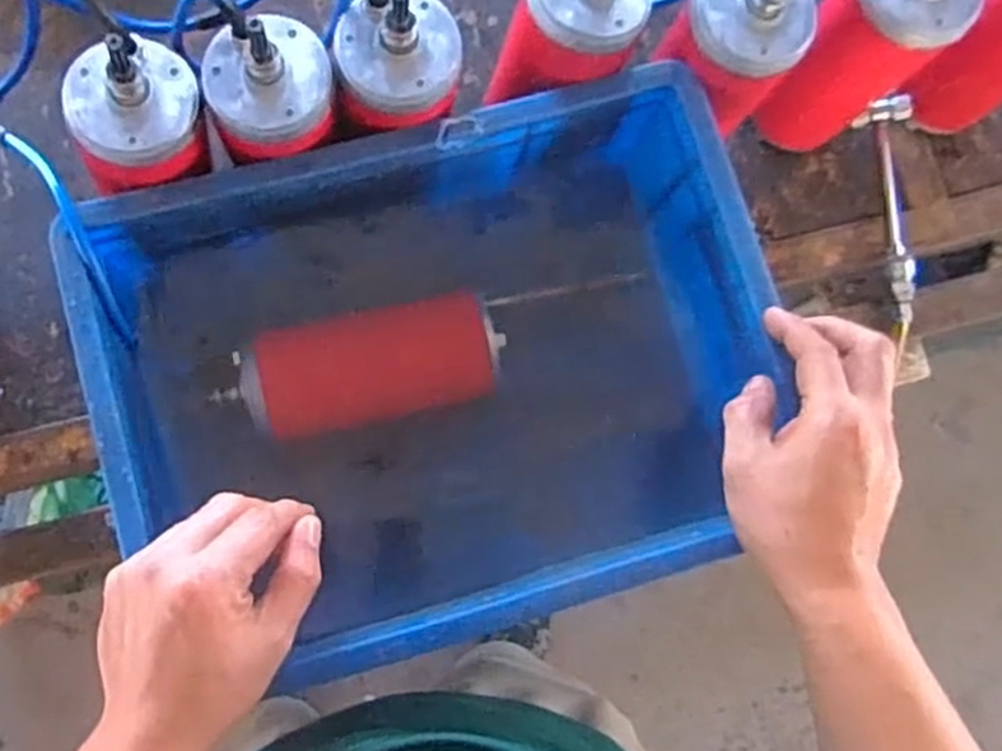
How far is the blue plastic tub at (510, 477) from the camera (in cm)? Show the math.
Edge pixels: (99, 464), (776, 300)
Physical size ≈ 45.0 cm
Apparent size = √((776 − 99)² + (464 − 300)²) = 697 px
Focal length ≈ 840 px
Depth = focal length × physical size / apparent size = 840 × 45.0 / 697 = 54.2 cm
